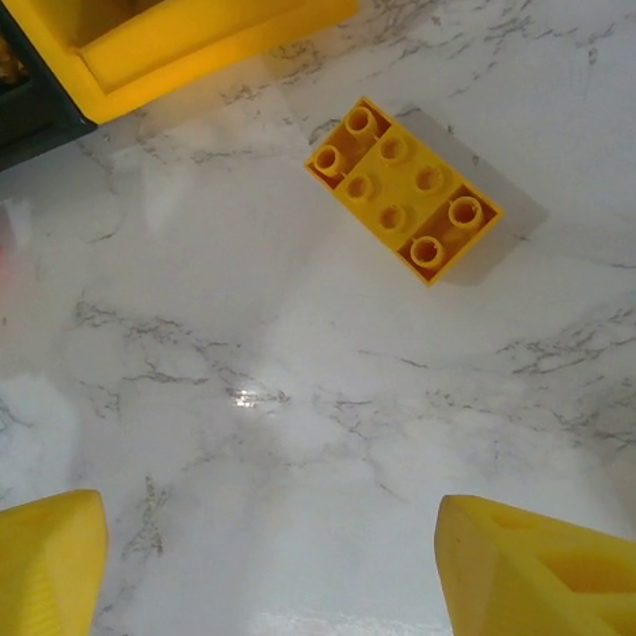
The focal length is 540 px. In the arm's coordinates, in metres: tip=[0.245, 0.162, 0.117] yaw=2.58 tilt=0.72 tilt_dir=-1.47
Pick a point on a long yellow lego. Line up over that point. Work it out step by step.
Long yellow lego: pixel (404, 189)
Going straight down, the gripper lands at: (418, 450)
Error right in the picture ≈ 0.004 m
Error up in the picture ≈ 0.085 m
Picture right, in the arm's axes = (cos(yaw), sin(yaw)) = (cos(2.58), sin(2.58)) = (-0.846, 0.533)
Picture up, in the arm's axes = (-sin(yaw), cos(yaw)) = (-0.533, -0.846)
Move = error right × picture right + error up × picture up = 0.004 × (-0.846, 0.533) + 0.085 × (-0.533, -0.846) = (-0.049, -0.070) m
Target = tip + move = (0.245, 0.162) + (-0.049, -0.070) = (0.196, 0.092) m
Length of the move = √((-0.049)² + (-0.070)²) = 0.085 m
Already lined up (within 0.02 m)? 0.085 ≥ 0.02, so no
